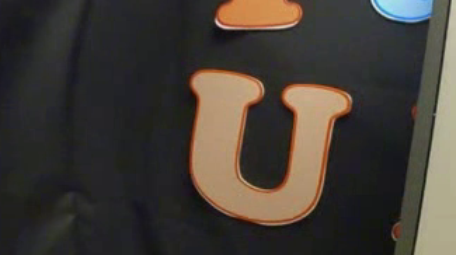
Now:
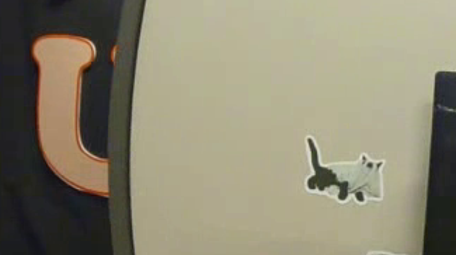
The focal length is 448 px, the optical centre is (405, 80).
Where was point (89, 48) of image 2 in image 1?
[257, 87]
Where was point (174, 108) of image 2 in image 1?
out of view
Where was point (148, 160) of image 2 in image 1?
[439, 199]
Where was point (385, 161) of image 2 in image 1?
out of view
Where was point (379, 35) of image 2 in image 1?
out of view
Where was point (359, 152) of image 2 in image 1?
out of view
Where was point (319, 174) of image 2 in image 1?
out of view
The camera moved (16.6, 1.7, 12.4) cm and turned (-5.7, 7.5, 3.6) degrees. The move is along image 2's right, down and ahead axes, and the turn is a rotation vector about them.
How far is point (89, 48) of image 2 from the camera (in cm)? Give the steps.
Same point in image 1: (257, 87)
Lens distortion: too large to triangulate
Depth ≈ 63.8 cm
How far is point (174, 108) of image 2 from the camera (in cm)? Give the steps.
Same point in image 1: out of view, so can't triangulate
Depth ≈ 27.9 cm
